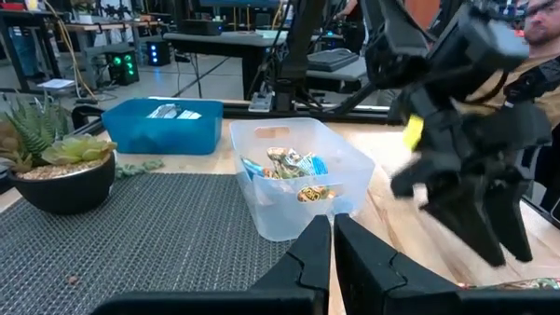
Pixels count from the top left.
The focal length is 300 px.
Operator: how far is the hand from the bin at 282,214 at the finger tips
Measure in millimeters. A rough figure will do. Digits only.
Robot: 208
